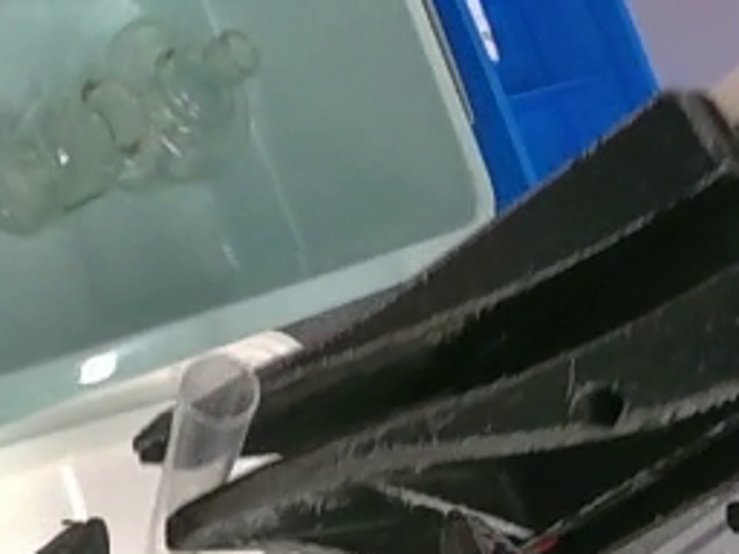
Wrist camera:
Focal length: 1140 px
Pixel (607, 512) sits 239mm from the camera.
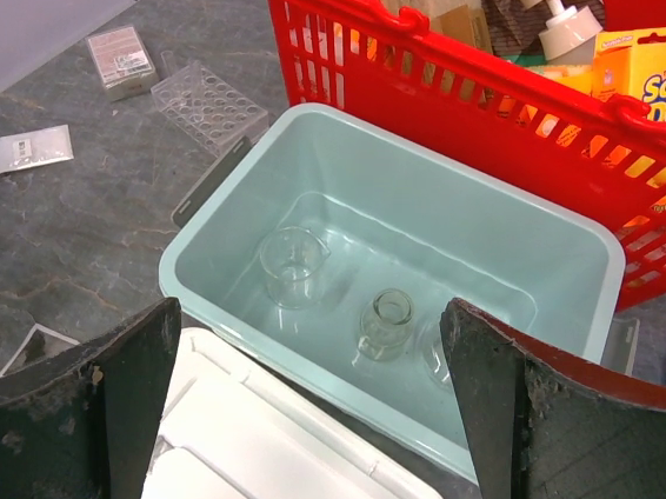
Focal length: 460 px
Pixel (62, 291) sits 455mm from the camera.
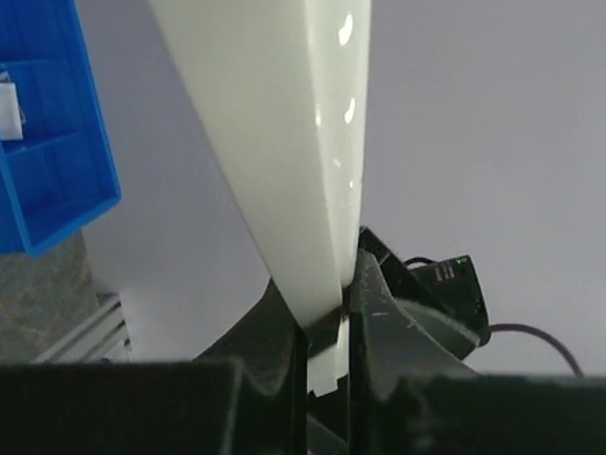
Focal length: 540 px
Pixel (525, 228) sits 717mm from the camera.
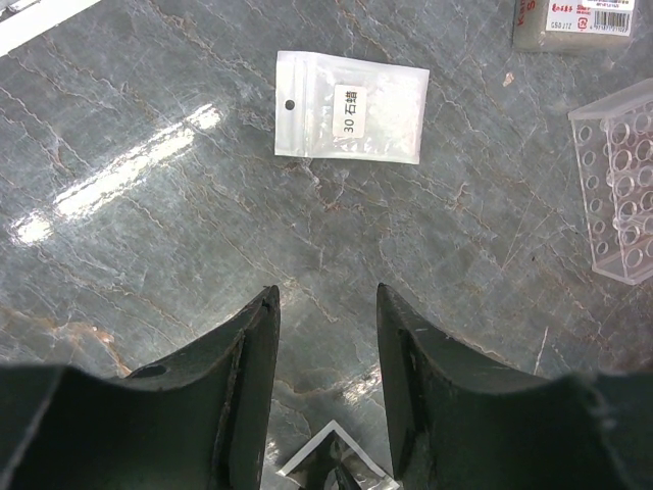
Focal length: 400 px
Pixel (15, 283) sits 225mm from the camera.
